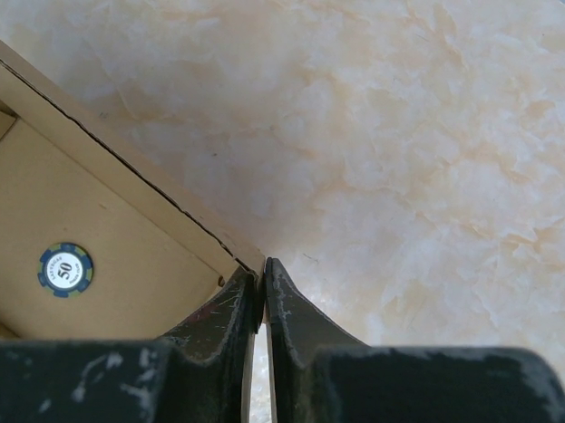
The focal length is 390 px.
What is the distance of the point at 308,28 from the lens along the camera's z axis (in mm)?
294

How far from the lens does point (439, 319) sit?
303mm

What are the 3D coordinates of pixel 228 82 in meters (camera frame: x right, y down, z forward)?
(-0.041, -0.096, 0.291)

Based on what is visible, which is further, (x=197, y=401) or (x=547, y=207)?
(x=547, y=207)

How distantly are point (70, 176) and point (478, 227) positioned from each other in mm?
308

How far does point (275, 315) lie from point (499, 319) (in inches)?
10.93

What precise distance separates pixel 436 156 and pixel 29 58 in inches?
12.31

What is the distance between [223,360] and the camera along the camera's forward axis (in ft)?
0.20

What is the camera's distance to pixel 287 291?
0.354ft

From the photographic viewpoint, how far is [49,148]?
10.94 inches

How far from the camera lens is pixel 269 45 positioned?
292 mm

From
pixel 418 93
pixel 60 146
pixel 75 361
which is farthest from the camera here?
pixel 418 93

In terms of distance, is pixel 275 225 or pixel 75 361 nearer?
pixel 75 361

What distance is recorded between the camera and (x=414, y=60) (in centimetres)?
29.9

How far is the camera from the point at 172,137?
0.29 metres

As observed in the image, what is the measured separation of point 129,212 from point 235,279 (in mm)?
191

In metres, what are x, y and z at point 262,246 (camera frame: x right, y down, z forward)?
(-0.015, 0.026, 0.294)

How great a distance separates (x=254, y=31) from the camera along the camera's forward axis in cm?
29.1

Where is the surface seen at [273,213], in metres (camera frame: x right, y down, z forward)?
(-0.007, 0.001, 0.294)

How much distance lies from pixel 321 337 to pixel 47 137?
0.28 metres

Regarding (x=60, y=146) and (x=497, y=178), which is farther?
(x=497, y=178)

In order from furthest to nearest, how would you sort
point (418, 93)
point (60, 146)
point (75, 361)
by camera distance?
point (418, 93)
point (60, 146)
point (75, 361)

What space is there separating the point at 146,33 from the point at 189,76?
45 millimetres
